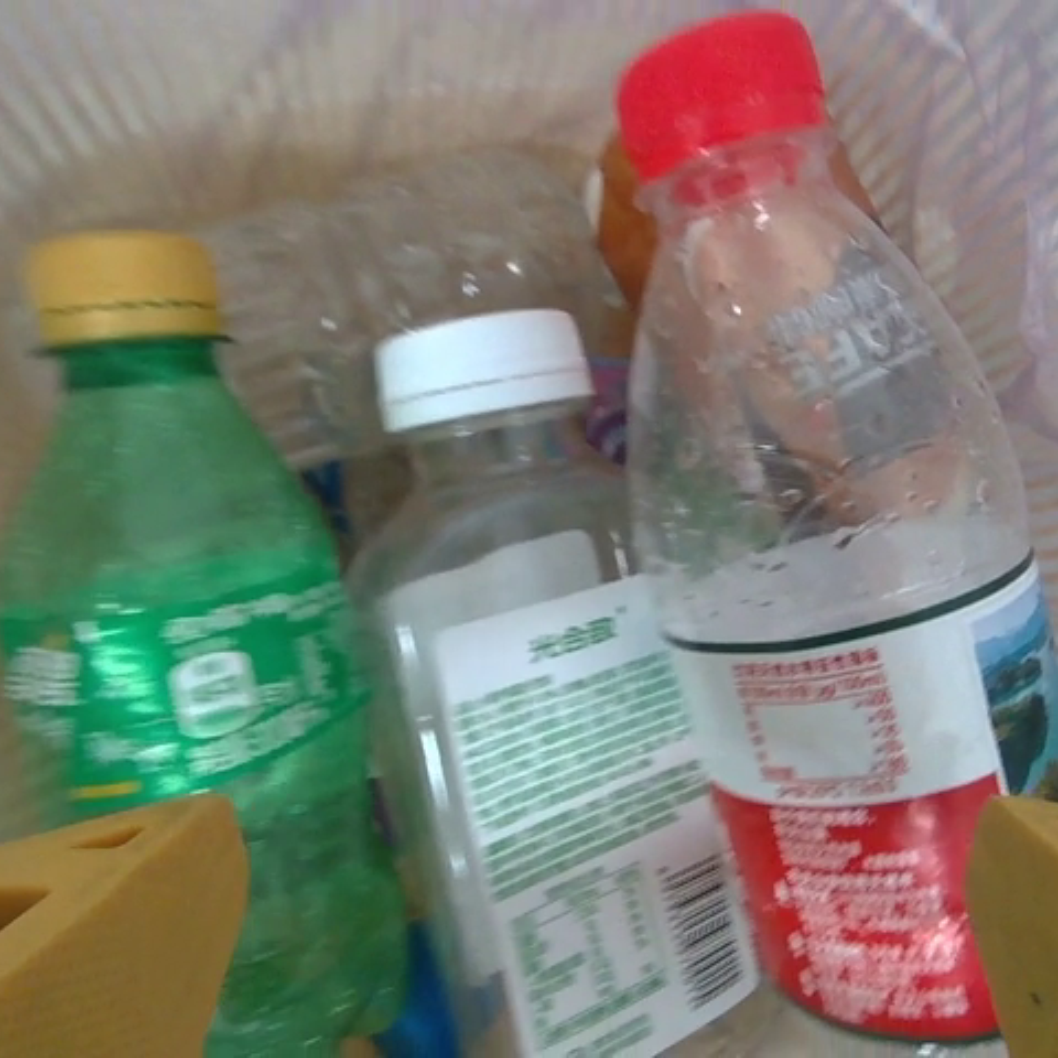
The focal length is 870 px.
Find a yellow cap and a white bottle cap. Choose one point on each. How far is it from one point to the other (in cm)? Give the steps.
Yellow cap: pixel (98, 285), depth: about 14.1 cm
White bottle cap: pixel (479, 364), depth: about 15.8 cm
Difference in the image plane: about 6.1 cm
Depth difference = 15.8 - 14.1 = 1.7 cm
Distance = sqrt(difference in the image plane^2 + depth difference^2) = sqrt(6.1^2 + 1.7^2) = 6.3 cm
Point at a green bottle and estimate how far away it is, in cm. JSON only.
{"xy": [175, 616], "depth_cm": 13.7}
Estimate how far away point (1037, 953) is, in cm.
8.0
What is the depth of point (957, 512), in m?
0.126
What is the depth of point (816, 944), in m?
0.138
